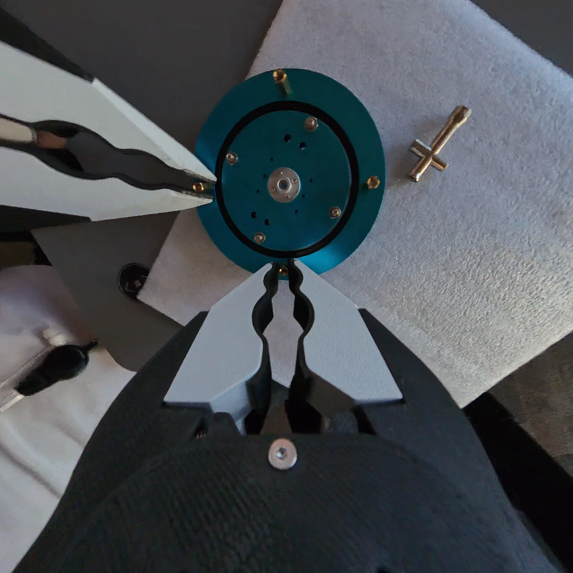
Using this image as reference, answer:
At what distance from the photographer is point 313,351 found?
7.9cm

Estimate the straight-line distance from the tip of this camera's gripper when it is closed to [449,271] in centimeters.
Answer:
12.5

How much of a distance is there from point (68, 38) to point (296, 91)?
0.171m

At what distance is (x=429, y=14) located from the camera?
142 mm

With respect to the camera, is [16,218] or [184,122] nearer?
[16,218]

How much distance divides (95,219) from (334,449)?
0.496 feet

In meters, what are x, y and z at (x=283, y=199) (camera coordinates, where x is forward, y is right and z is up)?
(0.151, -0.002, 0.055)

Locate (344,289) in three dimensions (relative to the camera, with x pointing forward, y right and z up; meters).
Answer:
(0.188, 0.045, -0.002)

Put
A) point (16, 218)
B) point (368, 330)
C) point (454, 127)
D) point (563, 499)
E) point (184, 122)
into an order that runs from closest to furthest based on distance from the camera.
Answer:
1. point (368, 330)
2. point (16, 218)
3. point (454, 127)
4. point (184, 122)
5. point (563, 499)

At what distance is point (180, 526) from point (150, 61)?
0.798 ft

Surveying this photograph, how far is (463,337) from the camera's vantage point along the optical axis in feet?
0.634

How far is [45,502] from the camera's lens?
0.190m

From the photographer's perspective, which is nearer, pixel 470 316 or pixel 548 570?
pixel 548 570

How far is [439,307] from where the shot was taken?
0.186 metres

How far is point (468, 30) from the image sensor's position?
0.466 ft

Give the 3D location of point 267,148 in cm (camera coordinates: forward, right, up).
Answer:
(14.6, -1.1, 8.4)

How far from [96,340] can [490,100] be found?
0.374 m

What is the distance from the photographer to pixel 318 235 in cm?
15.5

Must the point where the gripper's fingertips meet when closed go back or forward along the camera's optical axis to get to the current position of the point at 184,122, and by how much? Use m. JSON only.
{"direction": "forward", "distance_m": 0.019}

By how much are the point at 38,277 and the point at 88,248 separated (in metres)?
0.116

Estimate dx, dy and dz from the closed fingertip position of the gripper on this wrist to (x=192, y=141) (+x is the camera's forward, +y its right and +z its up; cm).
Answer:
(2.1, -6.7, 9.2)

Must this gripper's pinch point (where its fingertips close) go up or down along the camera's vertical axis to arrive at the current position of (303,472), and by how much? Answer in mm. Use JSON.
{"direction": "down", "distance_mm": 50}

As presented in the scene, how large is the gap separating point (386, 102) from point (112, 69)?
7.44 inches

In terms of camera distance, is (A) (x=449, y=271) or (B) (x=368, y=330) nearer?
(B) (x=368, y=330)

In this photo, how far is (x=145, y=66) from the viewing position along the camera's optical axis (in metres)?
0.166

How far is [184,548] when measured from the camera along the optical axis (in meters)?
0.039

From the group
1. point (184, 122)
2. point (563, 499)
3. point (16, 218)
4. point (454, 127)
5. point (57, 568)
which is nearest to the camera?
point (57, 568)
